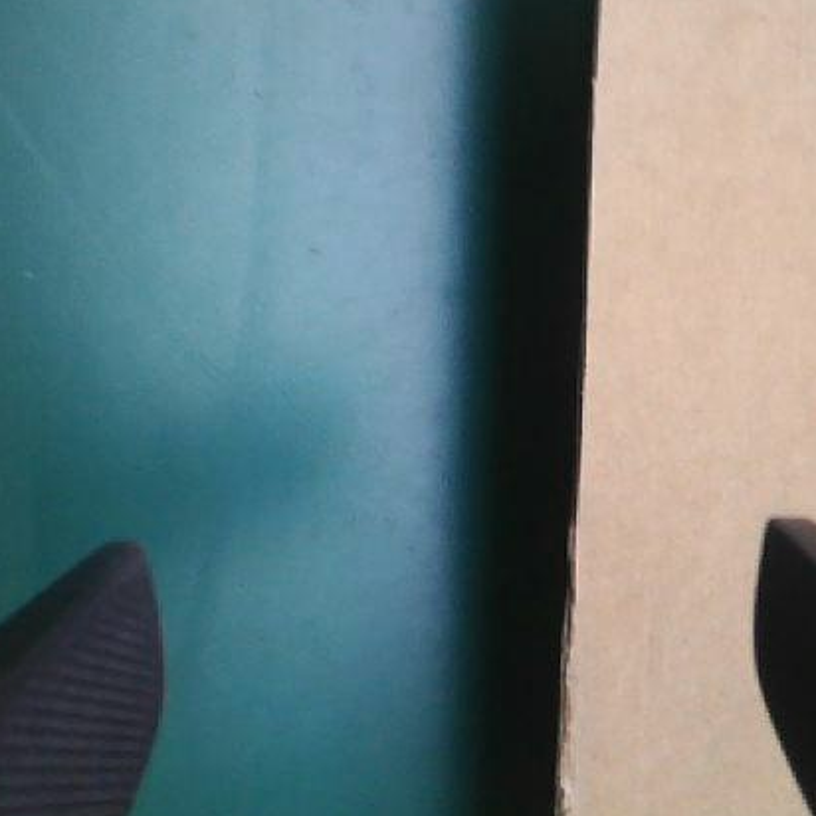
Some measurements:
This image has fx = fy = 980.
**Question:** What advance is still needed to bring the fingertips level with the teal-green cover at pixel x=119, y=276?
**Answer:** approx. 9.0 centimetres

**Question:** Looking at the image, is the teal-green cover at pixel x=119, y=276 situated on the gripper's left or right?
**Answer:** left

